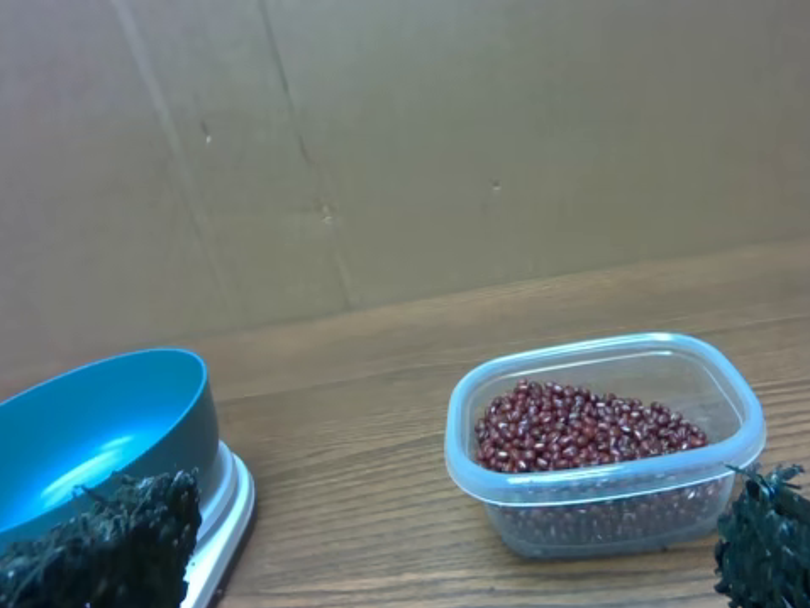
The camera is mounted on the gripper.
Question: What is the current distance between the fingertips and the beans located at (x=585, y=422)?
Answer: 221 mm

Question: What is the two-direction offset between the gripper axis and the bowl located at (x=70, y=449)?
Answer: left: 278 mm, then down: 178 mm

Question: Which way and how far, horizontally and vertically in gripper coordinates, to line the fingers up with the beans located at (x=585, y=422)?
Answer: right: 63 mm, then down: 116 mm

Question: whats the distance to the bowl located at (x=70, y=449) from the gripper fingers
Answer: 400 mm

